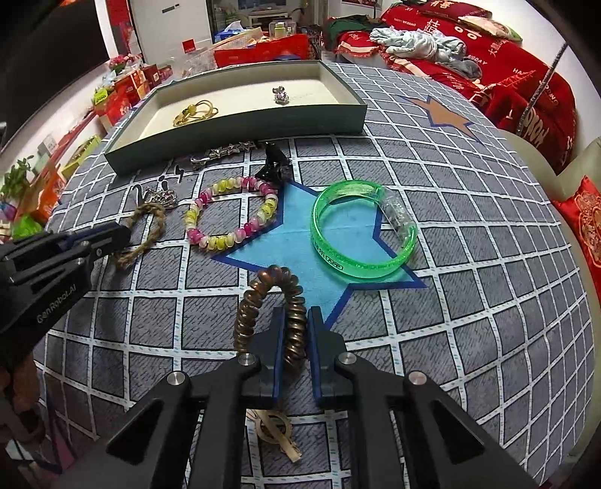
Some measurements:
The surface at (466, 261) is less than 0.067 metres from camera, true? no
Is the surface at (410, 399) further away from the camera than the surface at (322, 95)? no
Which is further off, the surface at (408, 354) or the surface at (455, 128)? the surface at (455, 128)
